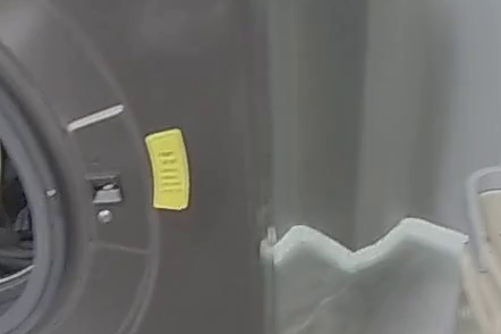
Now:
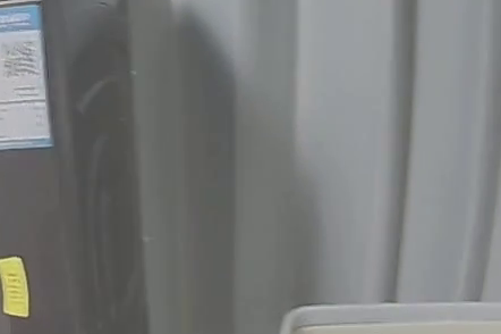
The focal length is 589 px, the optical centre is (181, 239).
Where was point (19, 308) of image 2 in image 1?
[176, 199]
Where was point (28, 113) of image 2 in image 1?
out of view
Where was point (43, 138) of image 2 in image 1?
out of view
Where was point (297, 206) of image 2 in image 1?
[429, 38]
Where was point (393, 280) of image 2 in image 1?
out of view
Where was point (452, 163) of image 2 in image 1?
out of view
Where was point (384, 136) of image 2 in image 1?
out of view
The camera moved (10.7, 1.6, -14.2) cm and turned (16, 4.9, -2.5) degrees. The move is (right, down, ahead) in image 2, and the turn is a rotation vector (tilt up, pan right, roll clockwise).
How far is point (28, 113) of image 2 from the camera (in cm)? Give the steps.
In image 1: out of view, so can't triangulate
Depth by eye ≈ 45.1 cm
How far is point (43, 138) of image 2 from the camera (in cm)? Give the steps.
In image 1: out of view, so can't triangulate
Depth by eye ≈ 45.7 cm
